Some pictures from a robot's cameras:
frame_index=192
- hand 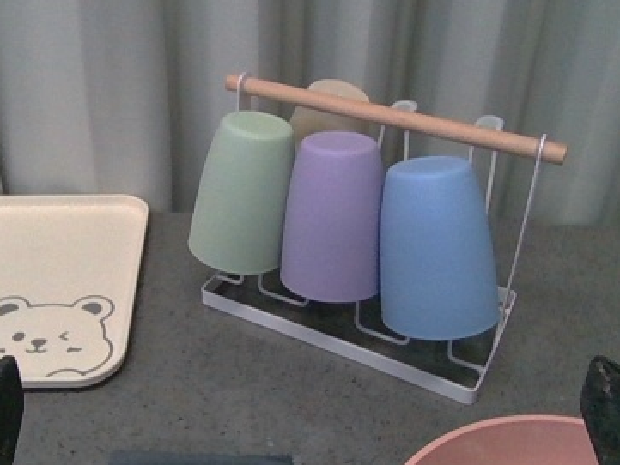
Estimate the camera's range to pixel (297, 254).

Approx. 0.486 m

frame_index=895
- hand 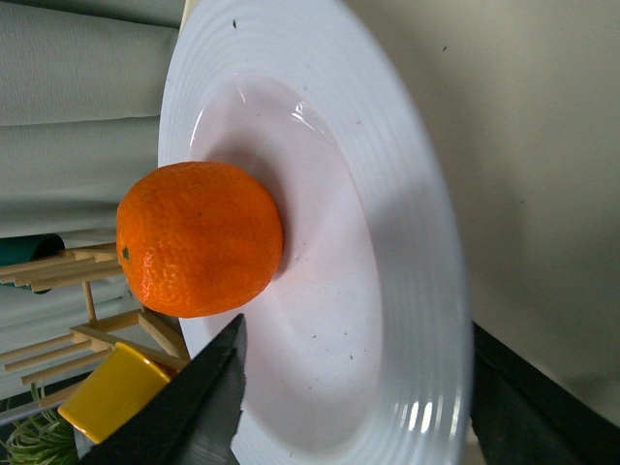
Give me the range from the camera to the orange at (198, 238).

Approx. 0.145 m

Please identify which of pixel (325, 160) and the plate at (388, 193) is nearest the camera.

The plate at (388, 193)

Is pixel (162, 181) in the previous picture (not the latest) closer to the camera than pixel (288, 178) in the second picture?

No

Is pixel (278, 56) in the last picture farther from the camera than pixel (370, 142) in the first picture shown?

No

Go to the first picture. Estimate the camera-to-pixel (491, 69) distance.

Approx. 0.658 m

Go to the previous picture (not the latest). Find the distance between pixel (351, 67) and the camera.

Approx. 0.658 m

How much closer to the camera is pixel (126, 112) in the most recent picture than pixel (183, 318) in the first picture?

0.264 m

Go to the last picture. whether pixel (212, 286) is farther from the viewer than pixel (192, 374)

Yes

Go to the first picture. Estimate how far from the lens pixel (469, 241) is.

Approx. 0.441 m

